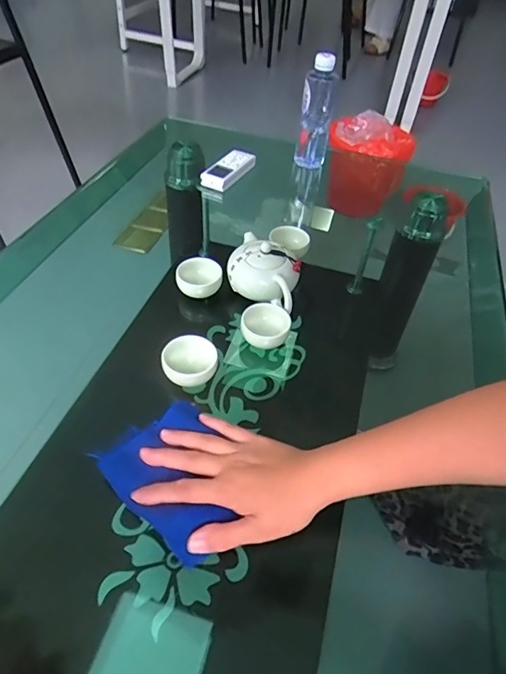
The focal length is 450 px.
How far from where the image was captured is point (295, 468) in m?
0.38

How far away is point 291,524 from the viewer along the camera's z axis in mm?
355

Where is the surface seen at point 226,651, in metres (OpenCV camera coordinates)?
(-0.038, 0.447, 0.635)

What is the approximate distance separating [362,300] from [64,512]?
0.70 metres

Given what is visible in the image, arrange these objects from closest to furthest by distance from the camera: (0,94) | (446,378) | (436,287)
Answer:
(436,287) < (446,378) < (0,94)

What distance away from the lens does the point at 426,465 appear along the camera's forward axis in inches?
13.97

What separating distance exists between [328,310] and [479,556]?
563 millimetres

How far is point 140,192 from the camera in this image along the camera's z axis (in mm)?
1345

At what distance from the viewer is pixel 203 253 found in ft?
2.95

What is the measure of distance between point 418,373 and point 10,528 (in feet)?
4.72

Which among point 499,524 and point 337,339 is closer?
point 499,524

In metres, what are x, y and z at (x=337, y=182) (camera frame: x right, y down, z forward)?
(0.312, -0.569, 1.638)

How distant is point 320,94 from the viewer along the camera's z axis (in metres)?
0.78

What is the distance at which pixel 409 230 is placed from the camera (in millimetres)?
840

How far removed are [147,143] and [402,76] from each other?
5.441 feet

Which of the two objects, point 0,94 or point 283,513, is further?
point 0,94

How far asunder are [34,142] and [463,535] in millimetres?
2300

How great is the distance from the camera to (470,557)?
0.64m

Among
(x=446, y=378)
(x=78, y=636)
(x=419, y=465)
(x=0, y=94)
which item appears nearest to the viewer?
(x=419, y=465)

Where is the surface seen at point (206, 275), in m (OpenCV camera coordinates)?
(-0.062, -0.081, 0.593)

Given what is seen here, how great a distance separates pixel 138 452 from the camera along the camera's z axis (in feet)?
1.33

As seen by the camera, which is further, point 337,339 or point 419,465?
point 337,339

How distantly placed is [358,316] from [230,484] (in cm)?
71.9
